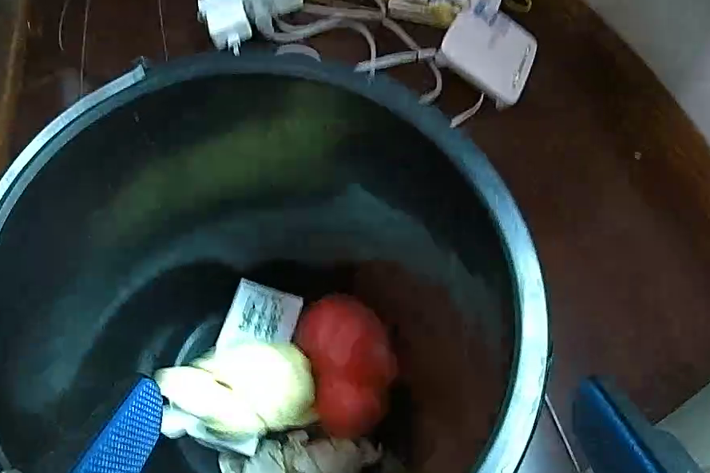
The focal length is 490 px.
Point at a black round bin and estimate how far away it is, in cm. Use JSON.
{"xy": [521, 261], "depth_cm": 18.6}
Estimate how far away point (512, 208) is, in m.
0.198
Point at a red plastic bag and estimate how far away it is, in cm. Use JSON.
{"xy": [353, 364], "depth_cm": 34.0}
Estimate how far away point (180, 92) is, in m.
0.221
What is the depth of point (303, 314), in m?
0.374
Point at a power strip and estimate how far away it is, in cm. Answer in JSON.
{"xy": [253, 5], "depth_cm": 54.6}
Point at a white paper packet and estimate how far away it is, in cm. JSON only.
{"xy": [265, 313], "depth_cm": 36.8}
